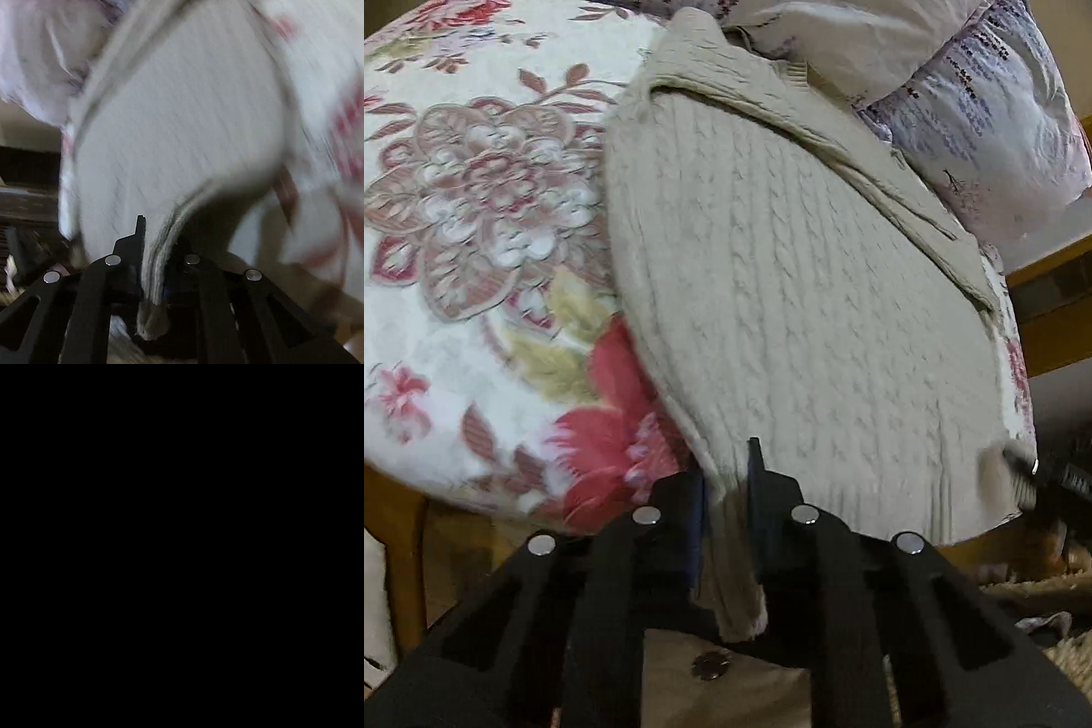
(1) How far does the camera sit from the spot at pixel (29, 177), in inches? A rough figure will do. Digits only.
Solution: 39
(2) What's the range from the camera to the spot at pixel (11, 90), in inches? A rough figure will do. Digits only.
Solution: 14
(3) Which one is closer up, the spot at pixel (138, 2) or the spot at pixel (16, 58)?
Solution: spot at pixel (138, 2)
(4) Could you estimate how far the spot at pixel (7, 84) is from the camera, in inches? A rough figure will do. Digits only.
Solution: 13
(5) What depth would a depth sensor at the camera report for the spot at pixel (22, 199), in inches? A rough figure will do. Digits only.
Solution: 81
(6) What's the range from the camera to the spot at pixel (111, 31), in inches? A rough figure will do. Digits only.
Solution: 12
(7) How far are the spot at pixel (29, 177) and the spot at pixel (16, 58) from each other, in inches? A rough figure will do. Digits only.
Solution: 38
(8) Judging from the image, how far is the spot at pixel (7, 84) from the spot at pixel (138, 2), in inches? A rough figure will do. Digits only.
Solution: 17
